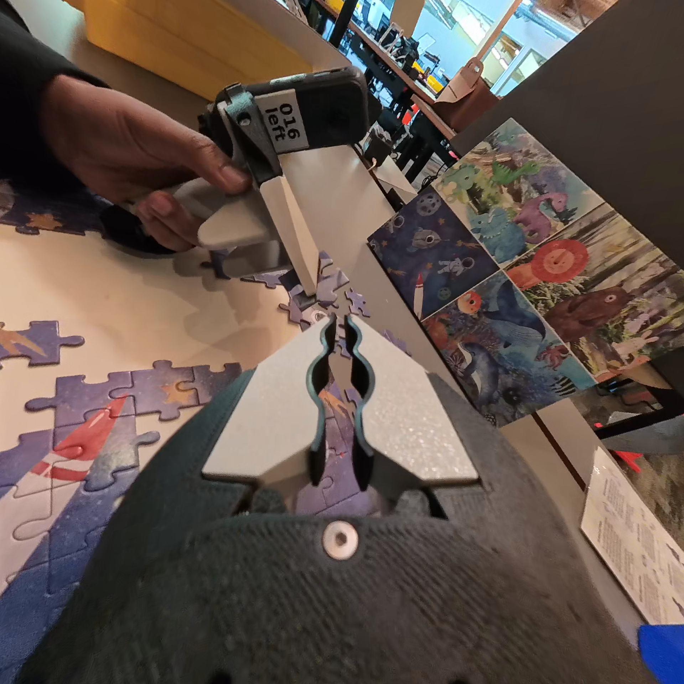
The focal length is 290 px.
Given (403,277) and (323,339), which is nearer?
(323,339)

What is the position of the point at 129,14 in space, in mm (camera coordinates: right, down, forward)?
(-232, -358, 314)

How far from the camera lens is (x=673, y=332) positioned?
0.260m

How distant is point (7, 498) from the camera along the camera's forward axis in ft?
0.385

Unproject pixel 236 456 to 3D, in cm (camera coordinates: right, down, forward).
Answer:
(-2.5, 2.7, 6.8)

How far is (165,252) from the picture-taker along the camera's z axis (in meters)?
0.222

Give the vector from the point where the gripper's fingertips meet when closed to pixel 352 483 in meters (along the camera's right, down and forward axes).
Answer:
(0.007, 0.114, 0.049)

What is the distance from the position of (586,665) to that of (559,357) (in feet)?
1.075

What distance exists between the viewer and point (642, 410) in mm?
2724

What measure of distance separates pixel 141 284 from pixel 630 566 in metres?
0.562

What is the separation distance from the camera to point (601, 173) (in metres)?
0.320

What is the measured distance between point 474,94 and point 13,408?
100.53 inches

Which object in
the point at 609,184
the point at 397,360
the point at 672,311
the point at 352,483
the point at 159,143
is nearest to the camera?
the point at 397,360

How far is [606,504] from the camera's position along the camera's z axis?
36.9 centimetres

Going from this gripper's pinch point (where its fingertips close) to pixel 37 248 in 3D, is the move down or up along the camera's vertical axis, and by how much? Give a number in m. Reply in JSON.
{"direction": "up", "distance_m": 0.043}

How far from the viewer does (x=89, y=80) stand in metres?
0.183

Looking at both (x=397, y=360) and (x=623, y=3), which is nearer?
(x=397, y=360)

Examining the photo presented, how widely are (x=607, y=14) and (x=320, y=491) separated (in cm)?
59.9

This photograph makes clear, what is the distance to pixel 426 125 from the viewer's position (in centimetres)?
213.1

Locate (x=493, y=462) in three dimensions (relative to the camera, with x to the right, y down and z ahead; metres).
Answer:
(0.035, 0.028, 0.067)

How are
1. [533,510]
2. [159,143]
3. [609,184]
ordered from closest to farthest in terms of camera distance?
[533,510] < [159,143] < [609,184]

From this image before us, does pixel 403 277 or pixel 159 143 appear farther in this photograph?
pixel 403 277

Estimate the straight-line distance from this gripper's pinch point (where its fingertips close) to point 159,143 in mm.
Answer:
143

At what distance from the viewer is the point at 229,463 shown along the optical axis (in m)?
0.066

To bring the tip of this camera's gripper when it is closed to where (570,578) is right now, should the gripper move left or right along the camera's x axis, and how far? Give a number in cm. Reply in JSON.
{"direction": "right", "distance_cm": 3.9}

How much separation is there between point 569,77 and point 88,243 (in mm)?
535

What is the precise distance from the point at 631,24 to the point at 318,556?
58.3 centimetres
